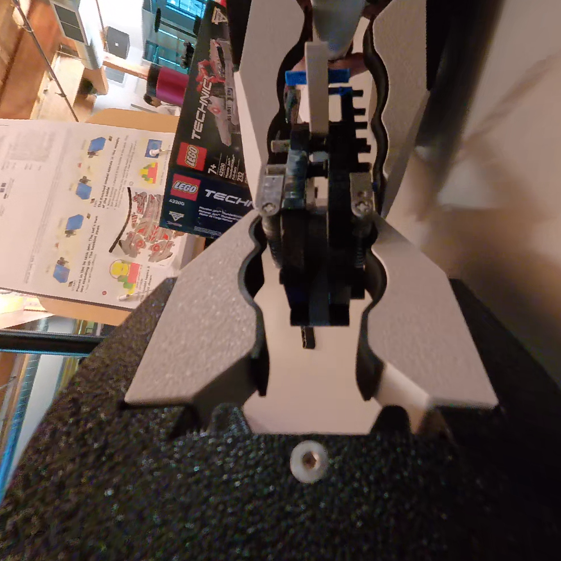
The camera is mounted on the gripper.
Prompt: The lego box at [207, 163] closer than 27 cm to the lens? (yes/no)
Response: No.

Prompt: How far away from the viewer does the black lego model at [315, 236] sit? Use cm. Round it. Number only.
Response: 11

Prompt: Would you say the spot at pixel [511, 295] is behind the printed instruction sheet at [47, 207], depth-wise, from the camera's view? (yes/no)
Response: No.

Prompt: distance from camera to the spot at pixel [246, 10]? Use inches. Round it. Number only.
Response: 5

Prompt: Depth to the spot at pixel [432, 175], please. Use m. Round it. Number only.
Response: 0.15

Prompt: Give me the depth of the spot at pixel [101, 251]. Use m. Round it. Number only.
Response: 0.51

